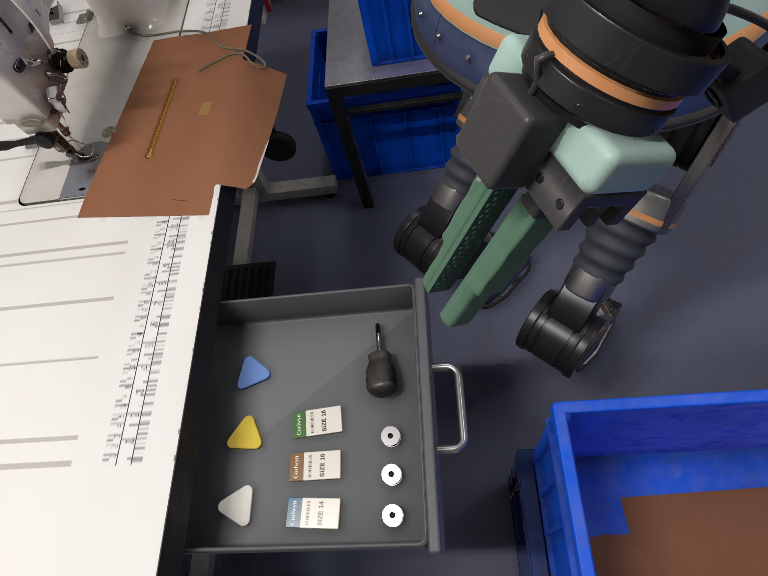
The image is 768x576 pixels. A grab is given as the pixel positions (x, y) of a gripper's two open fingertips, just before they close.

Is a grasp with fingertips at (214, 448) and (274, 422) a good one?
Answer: Yes

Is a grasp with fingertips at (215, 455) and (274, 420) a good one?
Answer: Yes

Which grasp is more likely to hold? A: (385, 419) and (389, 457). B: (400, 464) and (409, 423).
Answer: A

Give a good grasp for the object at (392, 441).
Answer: [[386, 454], [395, 419]]

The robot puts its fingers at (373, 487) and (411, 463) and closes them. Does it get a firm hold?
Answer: No

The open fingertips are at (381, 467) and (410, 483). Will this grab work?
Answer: No

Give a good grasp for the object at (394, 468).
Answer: [[391, 456], [395, 494]]

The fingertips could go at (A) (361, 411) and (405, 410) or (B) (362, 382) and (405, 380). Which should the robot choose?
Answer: B

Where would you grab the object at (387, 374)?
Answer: [[360, 379], [406, 374]]

